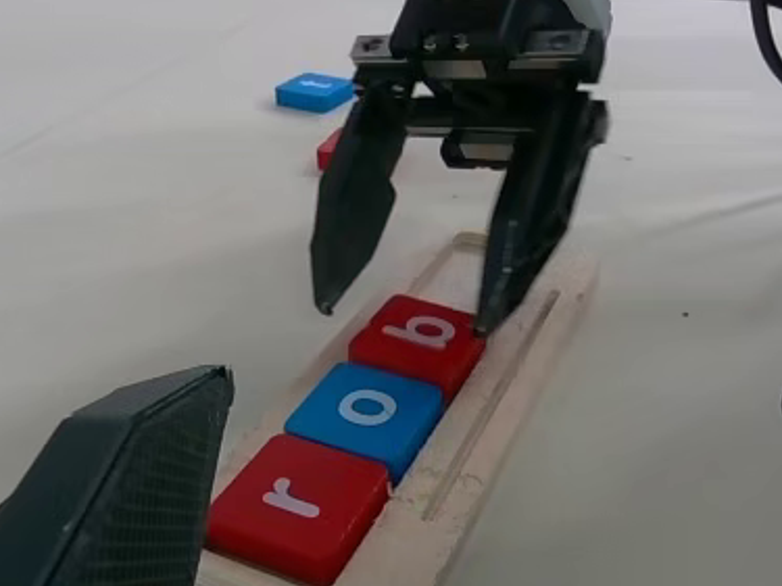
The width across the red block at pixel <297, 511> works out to 0.029 m.
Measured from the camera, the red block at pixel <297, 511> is 0.160 m away.
